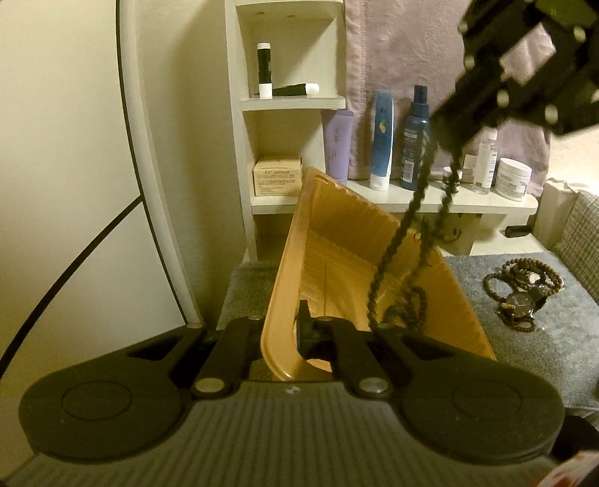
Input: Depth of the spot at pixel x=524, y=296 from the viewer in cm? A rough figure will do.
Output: 27 centimeters.
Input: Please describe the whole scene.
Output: A black gripper holds a tilted orange plastic bin over a grey cloth surface, while another dark gripper at the upper right dangles a dark beaded or braided strand into it. Behind them is a white shelf with toiletries such as tubes, bottles and a jar. More beaded jewellery lies on the grey cloth to the right.
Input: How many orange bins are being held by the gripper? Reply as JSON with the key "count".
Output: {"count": 1}
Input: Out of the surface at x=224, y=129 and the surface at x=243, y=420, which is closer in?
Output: The surface at x=243, y=420.
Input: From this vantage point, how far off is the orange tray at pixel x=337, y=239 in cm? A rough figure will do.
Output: 33 centimeters.
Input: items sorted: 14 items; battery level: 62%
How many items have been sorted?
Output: 14 items have been sorted.
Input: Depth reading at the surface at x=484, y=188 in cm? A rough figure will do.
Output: 36 centimeters.
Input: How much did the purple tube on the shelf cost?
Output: Can't tell from the photo.
